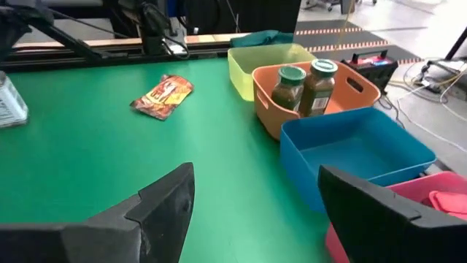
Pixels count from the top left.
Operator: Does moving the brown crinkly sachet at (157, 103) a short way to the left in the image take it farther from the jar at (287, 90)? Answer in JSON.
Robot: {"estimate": "yes"}
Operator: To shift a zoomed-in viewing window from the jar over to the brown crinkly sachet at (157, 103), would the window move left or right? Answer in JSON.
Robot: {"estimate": "left"}
